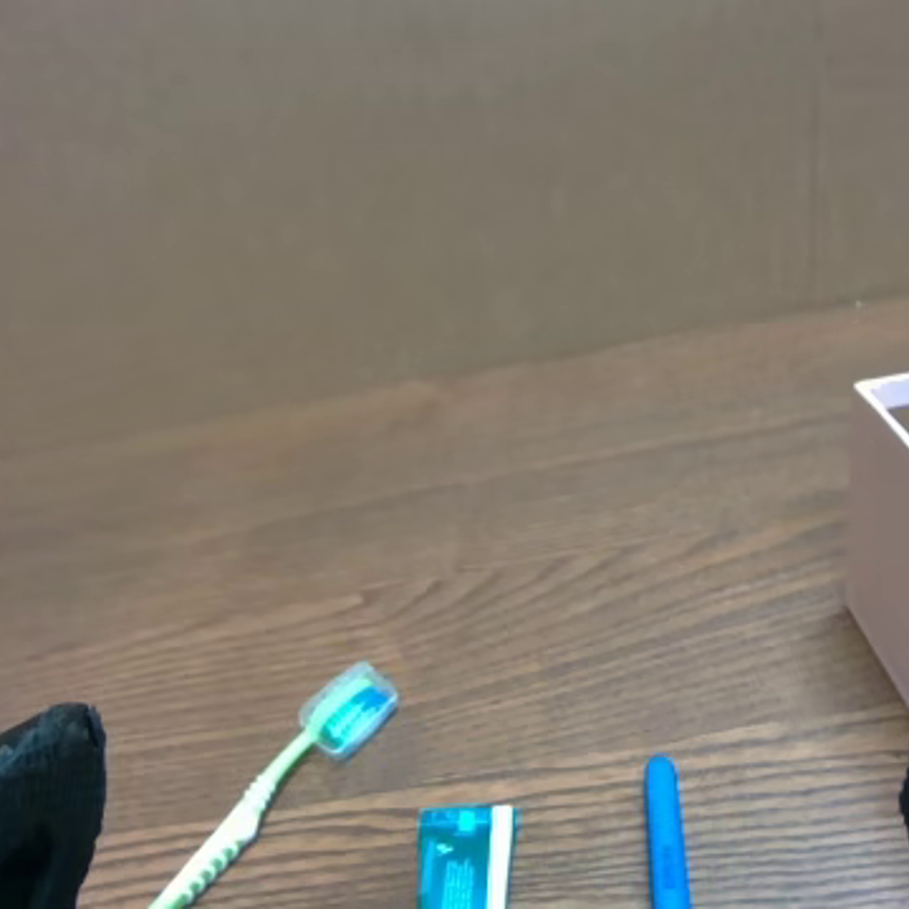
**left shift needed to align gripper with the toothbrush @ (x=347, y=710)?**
yes

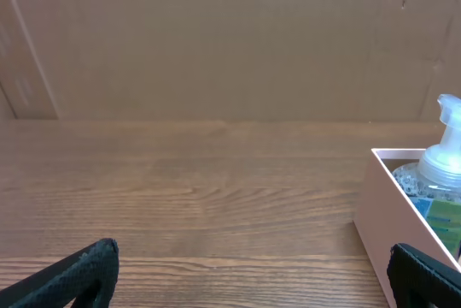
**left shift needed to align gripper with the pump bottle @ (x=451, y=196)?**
no

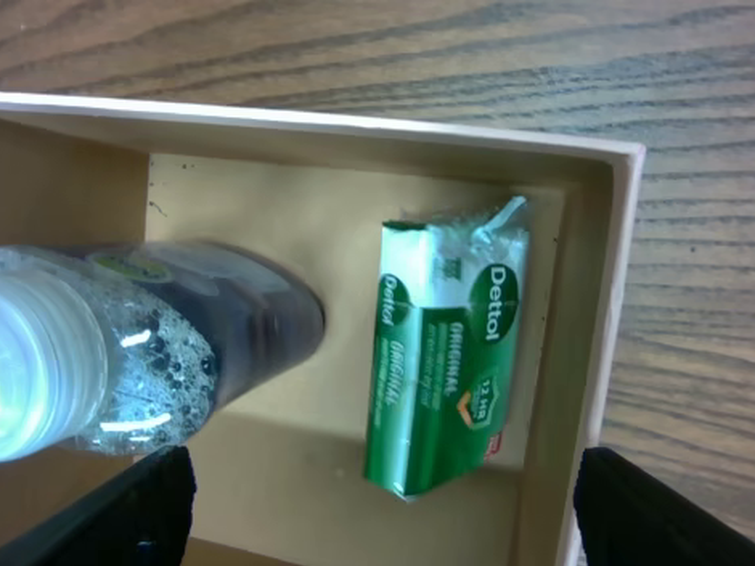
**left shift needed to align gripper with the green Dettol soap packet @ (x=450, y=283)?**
no

